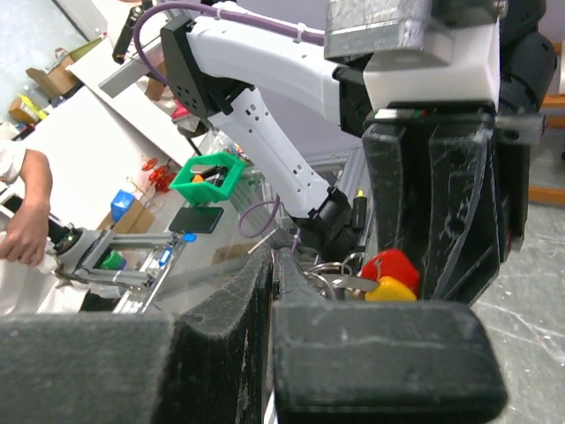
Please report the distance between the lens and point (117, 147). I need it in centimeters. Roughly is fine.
Roughly 269 centimeters.
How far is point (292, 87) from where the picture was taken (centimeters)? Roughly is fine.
About 31 centimeters.
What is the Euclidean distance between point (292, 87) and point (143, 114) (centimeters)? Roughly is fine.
Just about 274 centimeters.
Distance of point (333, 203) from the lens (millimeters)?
Around 533 millimeters.
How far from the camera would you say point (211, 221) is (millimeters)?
Roughly 880 millimeters.
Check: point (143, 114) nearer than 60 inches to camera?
no
